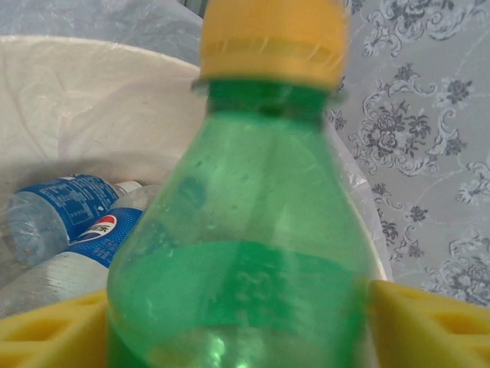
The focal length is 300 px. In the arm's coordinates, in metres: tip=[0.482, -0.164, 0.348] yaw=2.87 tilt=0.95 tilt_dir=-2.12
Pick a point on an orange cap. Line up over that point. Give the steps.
Orange cap: pixel (292, 41)
Spot straight below the gripper: (249, 297)
Gap right in the picture ≈ 0.000 m
Gap up in the picture ≈ 0.067 m
Picture right, in the arm's axes = (cos(yaw), sin(yaw)) = (cos(2.87), sin(2.87)) = (-0.963, 0.268)
Picture up, in the arm's axes = (-sin(yaw), cos(yaw)) = (-0.268, -0.963)
Move = gap right × picture right + gap up × picture up = 0.000 × (-0.963, 0.268) + 0.067 × (-0.268, -0.963) = (-0.018, -0.065) m
Goal = tip + move = (0.482, -0.164) + (-0.018, -0.065) = (0.464, -0.229) m
Length of the move = √((-0.018)² + (-0.065)²) = 0.067 m
Lined up already (within 0.02 m)? 0.067 ≥ 0.02, so no
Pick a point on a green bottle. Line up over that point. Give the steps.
Green bottle: pixel (240, 271)
Spot straight below the gripper: (249, 297)
Gap right in the picture ≈ -0.010 m
Gap up in the picture ≈ 0.003 m
Picture right, in the arm's axes = (cos(yaw), sin(yaw)) = (cos(2.87), sin(2.87)) = (-0.963, 0.268)
Picture up, in the arm's axes = (-sin(yaw), cos(yaw)) = (-0.268, -0.963)
Move = gap right × picture right + gap up × picture up = -0.010 × (-0.963, 0.268) + 0.003 × (-0.268, -0.963) = (0.009, -0.006) m
Goal = tip + move = (0.482, -0.164) + (0.009, -0.006) = (0.491, -0.170) m
Length of the move = √(0.009² + (-0.006)²) = 0.011 m
Lined up already (within 0.02 m)? 0.011 < 0.02, so yes
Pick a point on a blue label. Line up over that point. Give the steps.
Blue label: pixel (99, 243)
Spot straight below the gripper: (249, 297)
Gap right in the picture ≈ -0.053 m
Gap up in the picture ≈ 0.032 m
Picture right, in the arm's axes = (cos(yaw), sin(yaw)) = (cos(2.87), sin(2.87)) = (-0.963, 0.268)
Picture up, in the arm's axes = (-sin(yaw), cos(yaw)) = (-0.268, -0.963)
Move = gap right × picture right + gap up × picture up = -0.053 × (-0.963, 0.268) + 0.032 × (-0.268, -0.963) = (0.042, -0.045) m
Goal = tip + move = (0.482, -0.164) + (0.042, -0.045) = (0.524, -0.209) m
Length of the move = √(0.042² + (-0.045)²) = 0.062 m
Lined up already (within 0.02 m)? 0.062 ≥ 0.02, so no
